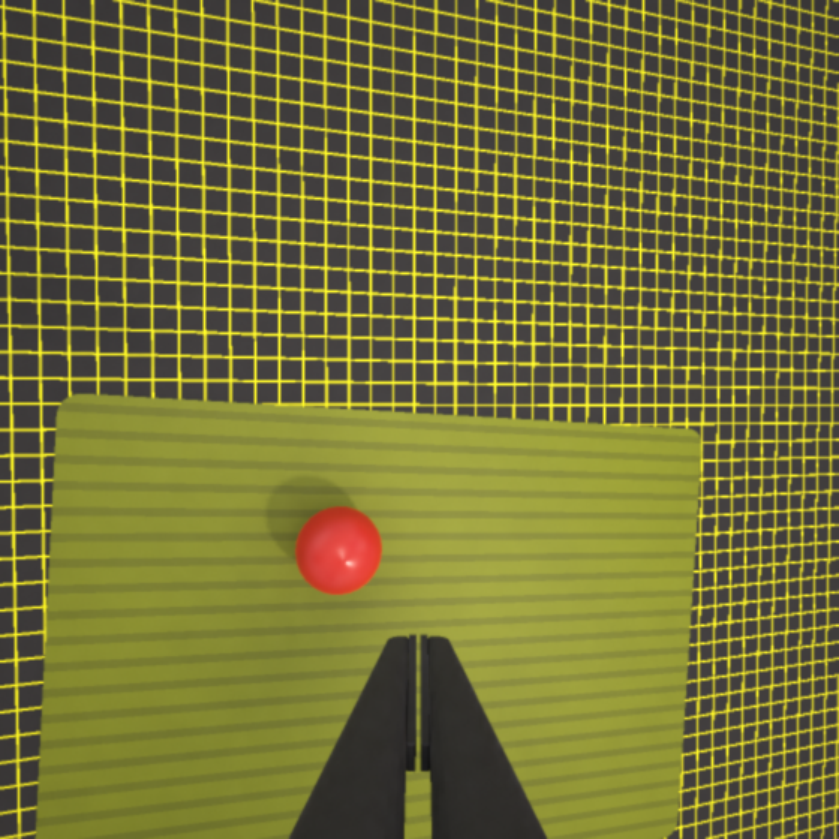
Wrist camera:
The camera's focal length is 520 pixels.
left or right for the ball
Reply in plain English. Left for the ball.
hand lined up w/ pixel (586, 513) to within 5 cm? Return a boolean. False
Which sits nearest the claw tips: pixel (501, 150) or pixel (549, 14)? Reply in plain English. Pixel (501, 150) is nearer.
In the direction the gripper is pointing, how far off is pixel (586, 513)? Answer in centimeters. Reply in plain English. About 17.6 cm, forward only.
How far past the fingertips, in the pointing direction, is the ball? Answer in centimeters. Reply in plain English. 9.9 cm.
